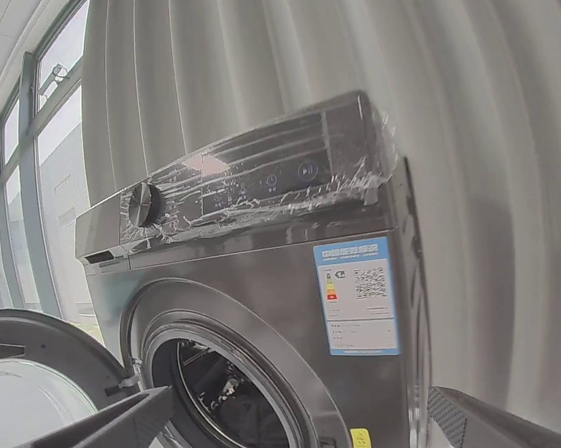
Operator: What's the length of the vector from pixel x=526, y=338 to pixel x=537, y=199, in millimetres? Roughly is fine.
Robot: Approx. 336 millimetres.
Operator: How far is it from pixel x=312, y=258 over to pixel x=532, y=190, in millimetres? Roughly is fine.
Robot: Approx. 589 millimetres.
Operator: Depth ordering question: pixel x=360, y=187 in front of pixel x=504, y=148 relative to the camera? Write 1 for yes and 0 for no.
Robot: 1
Operator: Which of pixel x=532, y=190 or pixel x=326, y=399 is the shorter distance from the camera?
Robot: Pixel x=326, y=399.
Operator: Pixel x=526, y=338: more than 1000 millimetres from the lens or not? Write 1 for yes and 0 for no.
Robot: 0
Operator: Pixel x=537, y=199 is how far from the camera, in millimetres? Roughly is fine.
Robot: Approx. 485 millimetres.
Operator: camera to pixel x=312, y=258 distance pls
[millimetres] Roughly is fine.
Robot: Approx. 251 millimetres.
Operator: Using depth, how far is pixel x=504, y=148 from pixel x=326, y=399, in millimetres? Roughly is fine.
Robot: Approx. 591 millimetres.
